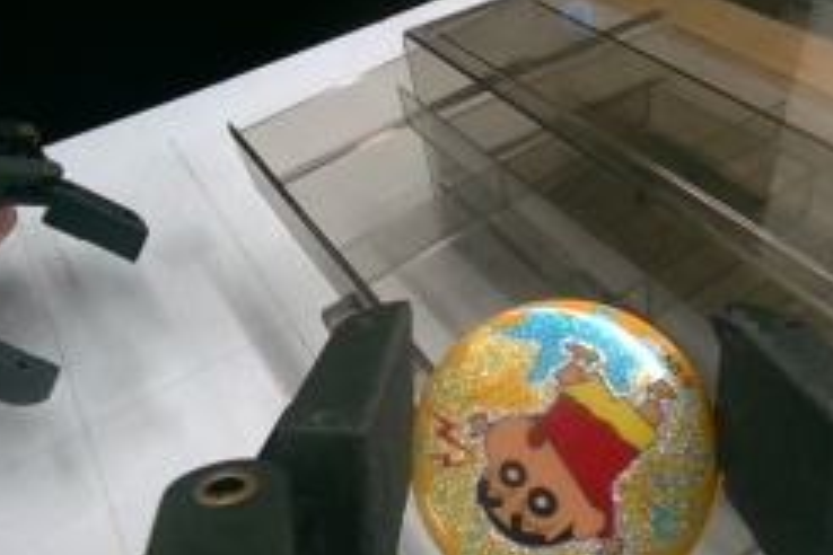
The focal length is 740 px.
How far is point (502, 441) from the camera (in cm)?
8.7
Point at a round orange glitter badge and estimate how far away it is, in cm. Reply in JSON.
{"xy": [563, 438], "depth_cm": 8.6}
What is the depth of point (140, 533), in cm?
26.1
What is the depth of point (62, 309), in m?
0.35
